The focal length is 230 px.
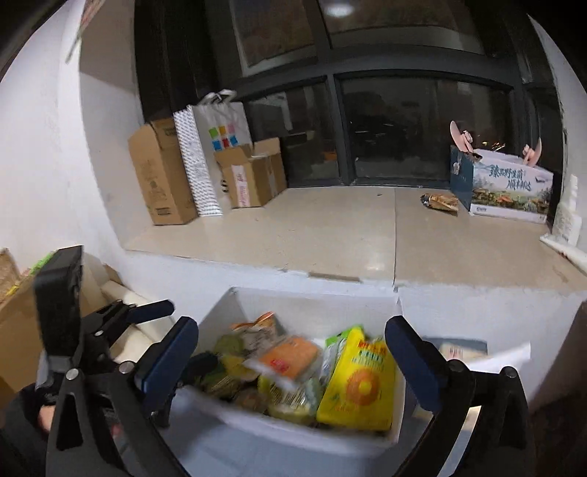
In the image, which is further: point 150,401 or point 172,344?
point 172,344

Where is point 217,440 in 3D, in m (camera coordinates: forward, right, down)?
(0.242, -0.109, 0.284)

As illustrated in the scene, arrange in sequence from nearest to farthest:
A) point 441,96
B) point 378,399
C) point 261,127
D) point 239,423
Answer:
point 378,399 < point 239,423 < point 441,96 < point 261,127

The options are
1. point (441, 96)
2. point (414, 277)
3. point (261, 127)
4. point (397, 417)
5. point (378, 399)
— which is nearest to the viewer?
point (397, 417)

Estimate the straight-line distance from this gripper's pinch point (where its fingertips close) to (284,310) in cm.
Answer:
25.6

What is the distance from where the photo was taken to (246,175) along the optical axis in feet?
2.278

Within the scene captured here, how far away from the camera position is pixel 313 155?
817 millimetres

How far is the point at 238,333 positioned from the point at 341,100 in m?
0.782

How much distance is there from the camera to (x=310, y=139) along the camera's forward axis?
788 millimetres

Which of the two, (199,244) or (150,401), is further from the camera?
(199,244)

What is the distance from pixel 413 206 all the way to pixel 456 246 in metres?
0.223

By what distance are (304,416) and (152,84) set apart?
4.275 ft

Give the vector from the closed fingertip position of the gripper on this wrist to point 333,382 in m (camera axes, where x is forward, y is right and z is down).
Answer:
(0.101, 0.050, 0.113)

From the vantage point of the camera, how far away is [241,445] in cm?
23.5

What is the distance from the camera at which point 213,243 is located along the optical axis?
54.8 cm

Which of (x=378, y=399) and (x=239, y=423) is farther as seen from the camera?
(x=239, y=423)

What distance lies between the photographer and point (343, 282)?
346 mm

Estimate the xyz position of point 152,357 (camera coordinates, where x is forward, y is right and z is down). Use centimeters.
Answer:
(7.1, -5.5, 4.1)

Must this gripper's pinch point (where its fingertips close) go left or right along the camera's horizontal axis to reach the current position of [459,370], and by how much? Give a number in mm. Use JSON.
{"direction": "right", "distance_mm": 65}

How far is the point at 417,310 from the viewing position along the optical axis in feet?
1.034

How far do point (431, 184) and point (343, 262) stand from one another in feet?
1.823

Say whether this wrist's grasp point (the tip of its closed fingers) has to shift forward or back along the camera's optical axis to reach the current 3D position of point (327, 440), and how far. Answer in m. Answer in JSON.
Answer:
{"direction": "forward", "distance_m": 0.025}

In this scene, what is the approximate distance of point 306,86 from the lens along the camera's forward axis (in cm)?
67.1

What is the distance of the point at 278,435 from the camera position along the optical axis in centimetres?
20.1

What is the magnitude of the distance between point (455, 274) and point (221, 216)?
68.8 centimetres

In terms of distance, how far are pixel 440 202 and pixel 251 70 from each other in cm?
94.2

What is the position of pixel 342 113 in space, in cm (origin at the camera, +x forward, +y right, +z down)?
(67.0, 18.5, -49.4)
